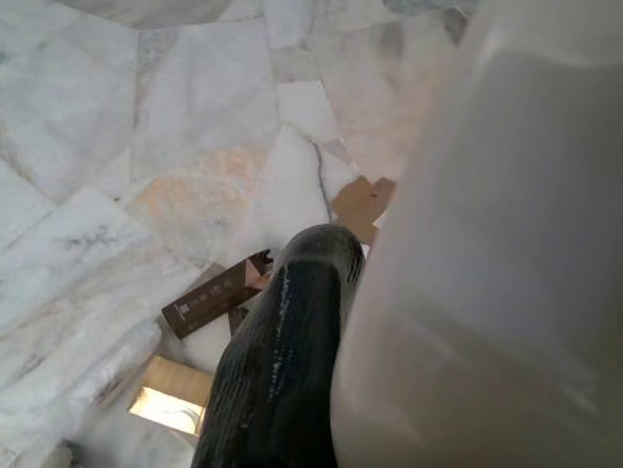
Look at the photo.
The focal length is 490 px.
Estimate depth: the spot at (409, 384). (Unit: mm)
Somewhere near 70 mm.
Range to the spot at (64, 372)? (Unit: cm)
Around 76.3 cm.
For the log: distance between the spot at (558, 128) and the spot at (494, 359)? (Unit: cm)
They're about 3.3 cm apart.
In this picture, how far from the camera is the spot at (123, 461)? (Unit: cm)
The spot at (123, 461) sits about 69.4 cm away.
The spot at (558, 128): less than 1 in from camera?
No.
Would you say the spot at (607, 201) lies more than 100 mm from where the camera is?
No.
